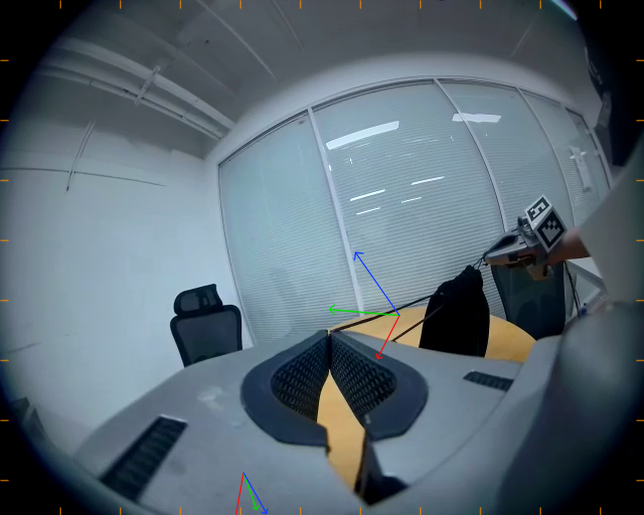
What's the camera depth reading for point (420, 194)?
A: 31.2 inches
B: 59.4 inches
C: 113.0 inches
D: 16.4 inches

A: 31.2 inches

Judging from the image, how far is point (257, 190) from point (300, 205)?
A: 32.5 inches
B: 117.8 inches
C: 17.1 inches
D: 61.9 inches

C: 17.1 inches

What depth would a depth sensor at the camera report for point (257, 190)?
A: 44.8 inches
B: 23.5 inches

A: 44.8 inches

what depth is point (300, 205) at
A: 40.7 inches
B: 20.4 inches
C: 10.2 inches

A: 40.7 inches

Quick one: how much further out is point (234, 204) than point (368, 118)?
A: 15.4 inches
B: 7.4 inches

A: 15.4 inches

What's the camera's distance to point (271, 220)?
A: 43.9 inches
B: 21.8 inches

A: 43.9 inches

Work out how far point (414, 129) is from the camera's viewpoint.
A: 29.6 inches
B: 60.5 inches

A: 29.6 inches

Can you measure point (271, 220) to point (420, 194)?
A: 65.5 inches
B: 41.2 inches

B: 41.2 inches

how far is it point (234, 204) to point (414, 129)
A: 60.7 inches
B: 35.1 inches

A: 60.7 inches

